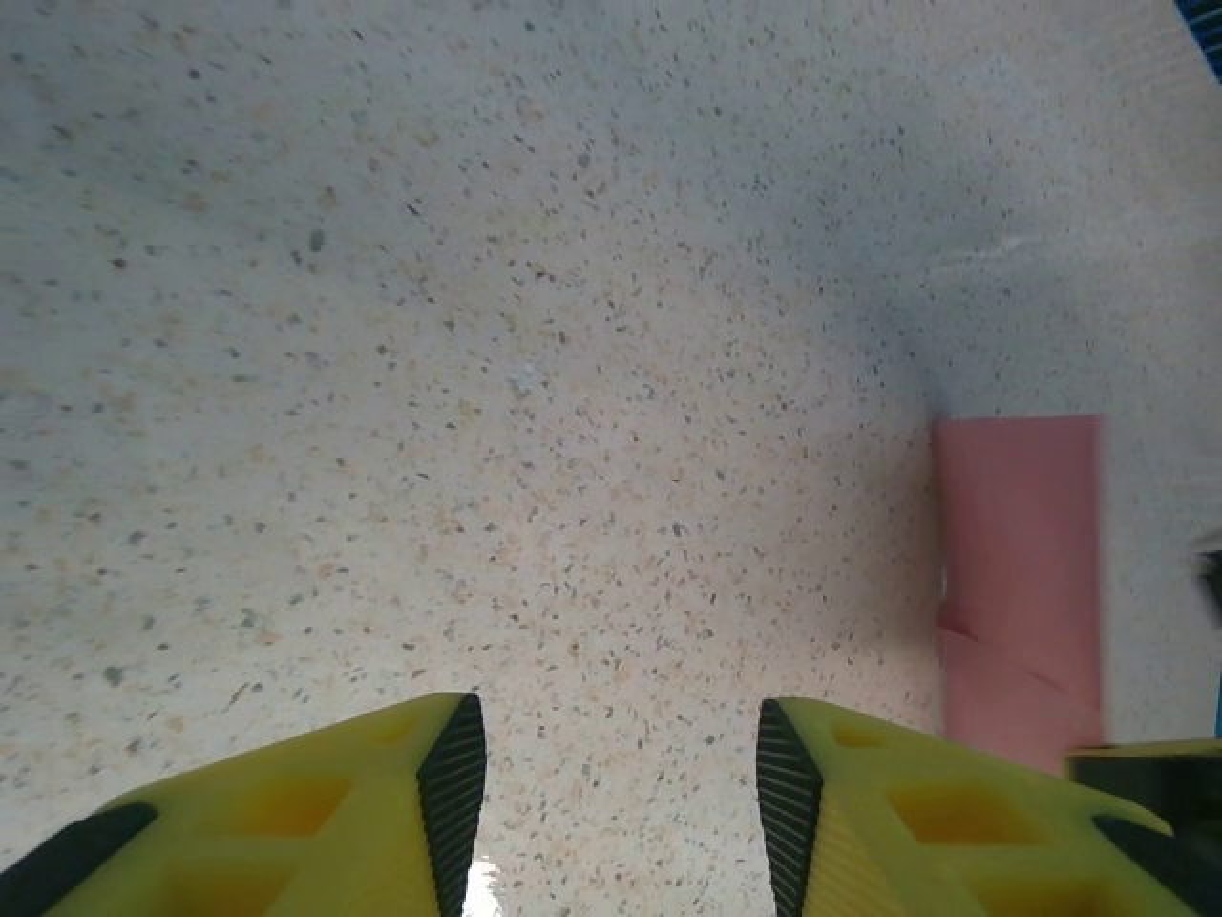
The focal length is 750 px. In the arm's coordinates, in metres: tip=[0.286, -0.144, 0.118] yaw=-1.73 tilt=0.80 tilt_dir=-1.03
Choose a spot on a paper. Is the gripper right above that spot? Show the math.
Paper: at (1016, 575)
Going straight down, the gripper lands at: (343, 602)
Error right in the image: about 0.241 m
Error up in the image: about -0.010 m (measured in the arm's xy plane; from this camera angle, the point appears above the landing spot)
Image right, in the arm's axes = (cos(yaw), sin(yaw)) = (cos(-1.73), sin(-1.73)) = (-0.159, -0.987)
Image up, in the arm's axes = (-sin(yaw), cos(yaw)) = (0.987, -0.159)
Move = error right * image right + error up * image up = 0.241 * (-0.159, -0.987) + (-0.010) * (0.987, -0.159) = (-0.048, -0.236) m
Target = tip + move = (0.286, -0.144) + (-0.048, -0.236) = (0.238, -0.380) m
Distance to move = sqrt((-0.048)^2 + (-0.236)^2) = 0.241 m
Lined up (within 0.02 m)? 0.241 >= 0.02, so no
